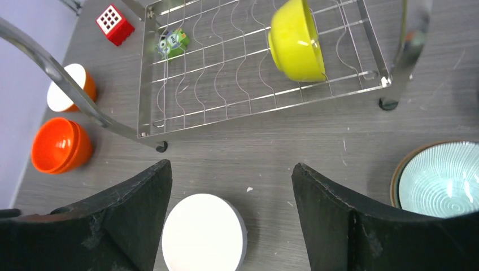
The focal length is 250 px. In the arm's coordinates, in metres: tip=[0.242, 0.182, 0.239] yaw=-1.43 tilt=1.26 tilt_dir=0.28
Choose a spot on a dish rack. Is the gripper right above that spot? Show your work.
Dish rack: pixel (218, 86)
Going straight down, the gripper lands at: (294, 202)
Error right in the picture ~ -0.120 m
Error up in the picture ~ 0.215 m
Picture right, in the arm's axes = (cos(yaw), sin(yaw)) = (cos(-1.43), sin(-1.43)) = (0.140, -0.990)
Picture up, in the arm's axes = (-sin(yaw), cos(yaw)) = (0.990, 0.140)
Move = error right * picture right + error up * picture up = -0.120 * (0.140, -0.990) + 0.215 * (0.990, 0.140) = (0.196, 0.149) m
Goal = tip + move = (0.242, 0.182) + (0.196, 0.149) = (0.438, 0.331) m
Length of the move = sqrt(0.196**2 + 0.149**2) = 0.246 m
Lined up (within 0.02 m)? 0.246 >= 0.02, so no
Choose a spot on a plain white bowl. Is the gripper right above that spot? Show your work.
Plain white bowl: pixel (203, 235)
Going straight down, the gripper lands at: (294, 202)
Error right in the picture ~ -0.110 m
Error up in the picture ~ -0.044 m
Picture right, in the arm's axes = (cos(yaw), sin(yaw)) = (cos(-1.43), sin(-1.43)) = (0.140, -0.990)
Picture up, in the arm's axes = (-sin(yaw), cos(yaw)) = (0.990, 0.140)
Move = error right * picture right + error up * picture up = -0.110 * (0.140, -0.990) + (-0.044) * (0.990, 0.140) = (-0.059, 0.103) m
Goal = tip + move = (0.242, 0.182) + (-0.059, 0.103) = (0.183, 0.285) m
Length of the move = sqrt((-0.059)**2 + 0.103**2) = 0.119 m
Lined up (within 0.02 m)? 0.119 >= 0.02, so no
